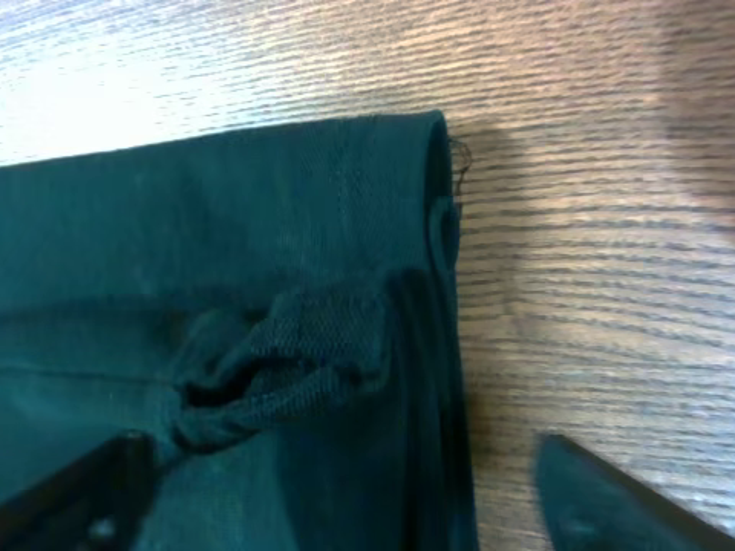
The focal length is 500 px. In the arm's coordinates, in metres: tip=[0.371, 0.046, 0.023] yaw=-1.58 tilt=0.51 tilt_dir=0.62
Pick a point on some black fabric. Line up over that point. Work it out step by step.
Black fabric: pixel (187, 291)
Going straight down, the gripper lands at: (363, 432)
Offset right in the picture ≈ -0.054 m
Offset up in the picture ≈ 0.029 m
Picture right, in the arm's axes = (cos(yaw), sin(yaw)) = (cos(-1.58), sin(-1.58)) = (-0.009, -1.000)
Picture up, in the arm's axes = (-sin(yaw), cos(yaw)) = (1.000, -0.009)
Move = offset right * picture right + offset up * picture up = -0.054 * (-0.009, -1.000) + 0.029 * (1.000, -0.009) = (0.029, 0.054) m
Target = tip + move = (0.371, 0.046) + (0.029, 0.054) = (0.400, 0.100) m
Length of the move = sqrt(0.029^2 + 0.054^2) = 0.061 m
Already lined up (within 0.02 m)? 0.061 >= 0.02, so no
